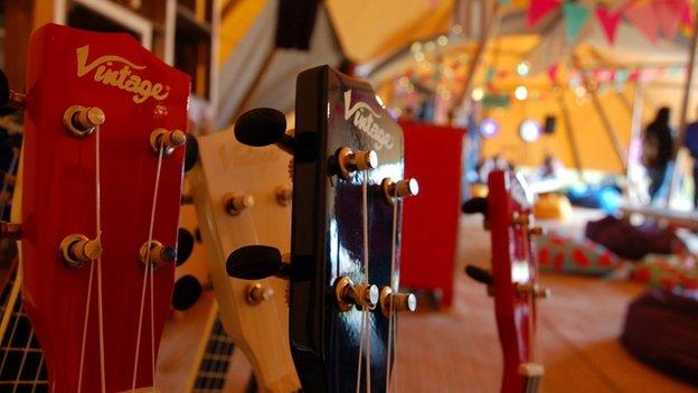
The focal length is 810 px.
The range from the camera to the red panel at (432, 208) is 4.20 metres.
